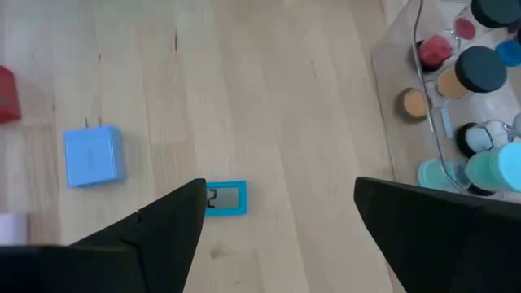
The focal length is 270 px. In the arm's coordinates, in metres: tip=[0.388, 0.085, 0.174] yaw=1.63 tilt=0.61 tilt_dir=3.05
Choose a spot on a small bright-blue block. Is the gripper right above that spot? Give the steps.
Small bright-blue block: at (93, 145)
Spot straight below the gripper: (251, 202)
Error right in the image ≈ -0.158 m
Error up in the image ≈ 0.052 m
Image right, in the arm's axes = (cos(yaw), sin(yaw)) = (cos(1.63), sin(1.63)) = (-0.059, 0.998)
Image up, in the arm's axes = (-sin(yaw), cos(yaw)) = (-0.998, -0.059)
Move = error right × image right + error up × image up = -0.158 × (-0.059, 0.998) + 0.052 × (-0.998, -0.059) = (-0.043, -0.161) m
New position = tip + move = (0.388, 0.085) + (-0.043, -0.161) = (0.345, -0.076) m
Length of the move = √((-0.043)² + (-0.161)²) = 0.167 m
Lined up (within 0.02 m)? 0.167 ≥ 0.02, so no
